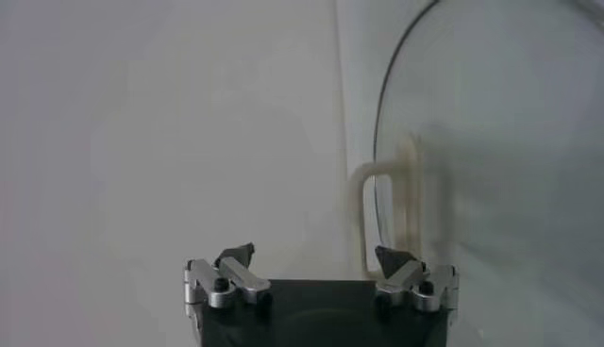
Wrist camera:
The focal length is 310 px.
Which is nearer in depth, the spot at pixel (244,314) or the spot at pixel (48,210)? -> The spot at pixel (244,314).
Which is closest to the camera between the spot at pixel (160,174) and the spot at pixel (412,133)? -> The spot at pixel (412,133).
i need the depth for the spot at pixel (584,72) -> 11.4 centimetres.
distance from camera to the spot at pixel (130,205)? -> 50.0 centimetres.
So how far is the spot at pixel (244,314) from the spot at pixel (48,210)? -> 51.7 centimetres.
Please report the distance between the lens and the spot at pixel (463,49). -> 17.6 centimetres.
